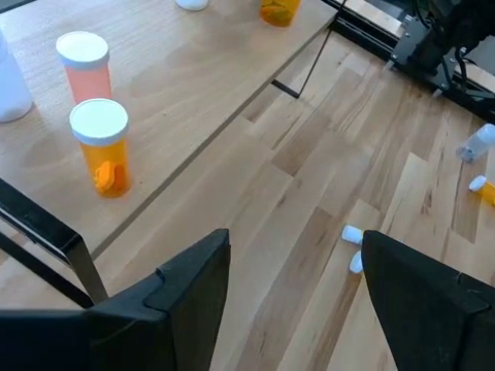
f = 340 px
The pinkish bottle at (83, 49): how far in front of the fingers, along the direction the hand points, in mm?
103 mm.
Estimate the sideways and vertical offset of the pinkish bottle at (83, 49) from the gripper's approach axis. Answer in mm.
116 mm left, 65 mm up.
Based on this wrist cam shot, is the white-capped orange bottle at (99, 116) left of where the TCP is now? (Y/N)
Y.
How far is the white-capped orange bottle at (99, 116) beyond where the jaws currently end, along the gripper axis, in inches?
2.7 in.
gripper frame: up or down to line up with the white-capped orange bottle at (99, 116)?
Up.
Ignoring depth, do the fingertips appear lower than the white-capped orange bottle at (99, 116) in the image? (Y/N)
Y.
